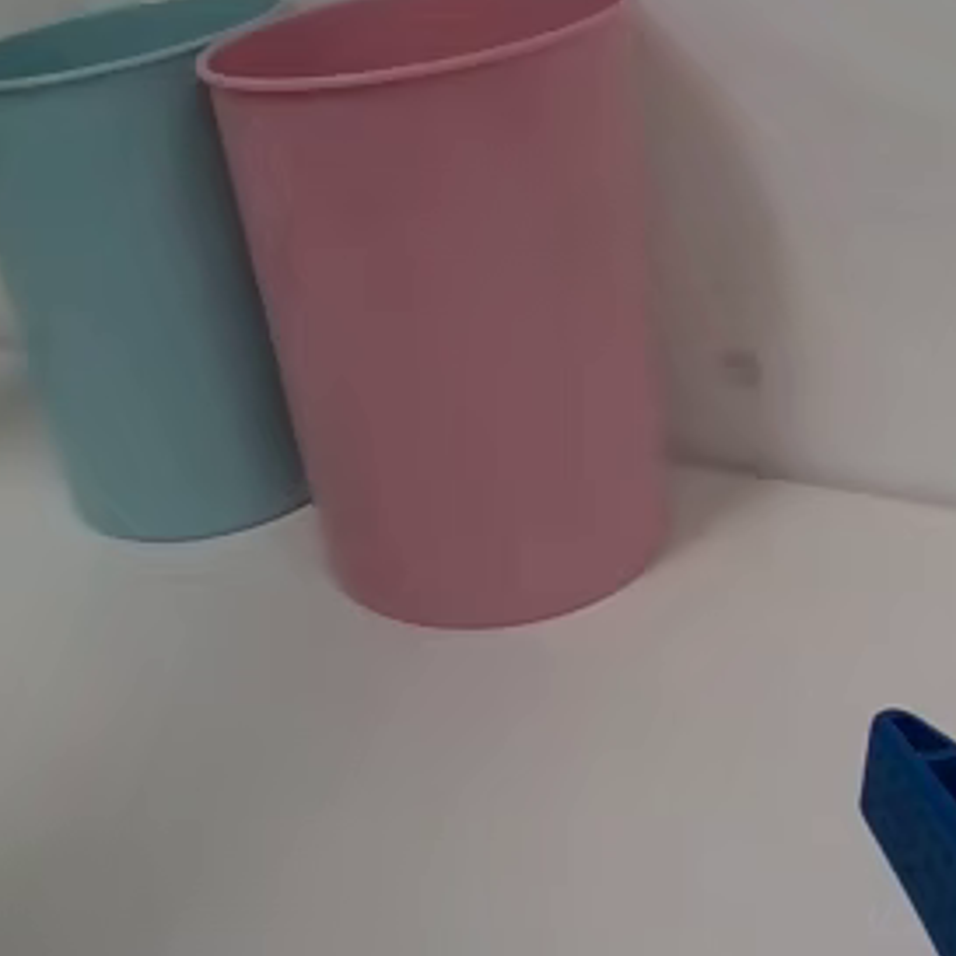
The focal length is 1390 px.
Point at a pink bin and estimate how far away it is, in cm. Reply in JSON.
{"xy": [449, 246], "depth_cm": 46.4}
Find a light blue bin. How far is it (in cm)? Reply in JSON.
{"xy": [103, 194], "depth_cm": 55.9}
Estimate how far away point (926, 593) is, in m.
0.512
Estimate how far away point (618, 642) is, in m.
0.521
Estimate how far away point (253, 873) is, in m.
0.441
